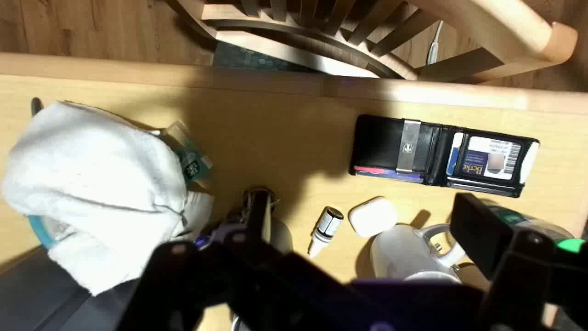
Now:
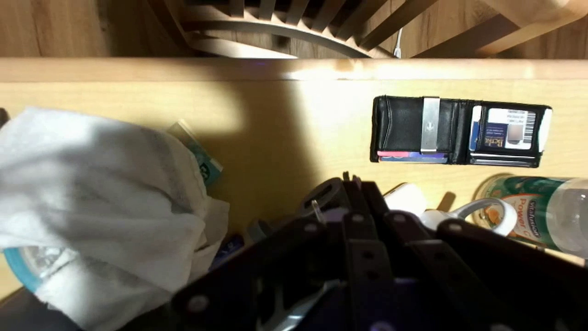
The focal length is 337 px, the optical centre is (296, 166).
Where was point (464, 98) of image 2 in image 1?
[446, 124]
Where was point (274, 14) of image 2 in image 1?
[288, 15]
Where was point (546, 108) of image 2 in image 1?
[533, 141]
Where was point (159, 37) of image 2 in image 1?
hidden
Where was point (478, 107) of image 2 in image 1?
[460, 134]
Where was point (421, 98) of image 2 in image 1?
[402, 120]
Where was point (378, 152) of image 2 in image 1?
[355, 167]
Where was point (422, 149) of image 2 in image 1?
[398, 168]
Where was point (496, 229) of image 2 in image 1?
[446, 255]
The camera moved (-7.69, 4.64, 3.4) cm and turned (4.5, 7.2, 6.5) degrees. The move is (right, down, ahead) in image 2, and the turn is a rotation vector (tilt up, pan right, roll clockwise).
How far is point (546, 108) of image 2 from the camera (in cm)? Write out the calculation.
Same point in image 1: (533, 141)
Lens distortion: small
Corrected for the turn = (533, 141) rotated by (-4.5, -7.2, -6.5) degrees = (471, 146)
Shift in x = 471 - 546 = -75 px
Pixels from centre = 471 - 296 = 175 px
Depth = (focal length × move right - pixels from centre × move ahead) / shift = (337 × (-7.69) - 175 × 3.4) / (-75) = (-2591.53 - 595) / (-75) = -3186.53 / (-75) = 42.5 cm
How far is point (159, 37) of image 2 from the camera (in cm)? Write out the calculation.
Same point in image 1: hidden, so can't triangulate
Estimated depth ≈ 112.4 cm
